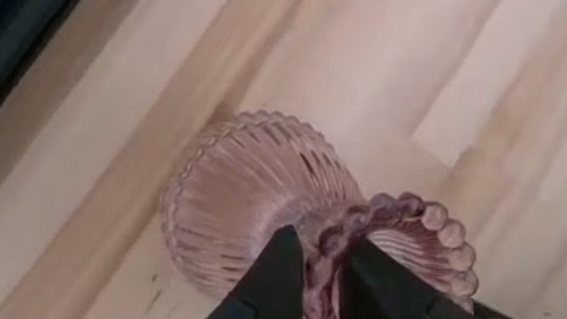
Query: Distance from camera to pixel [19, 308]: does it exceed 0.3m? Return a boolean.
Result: false
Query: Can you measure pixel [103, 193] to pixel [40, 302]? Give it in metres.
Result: 0.044m
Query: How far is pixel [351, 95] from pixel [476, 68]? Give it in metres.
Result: 0.055m
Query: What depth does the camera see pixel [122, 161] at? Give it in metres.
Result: 0.182m
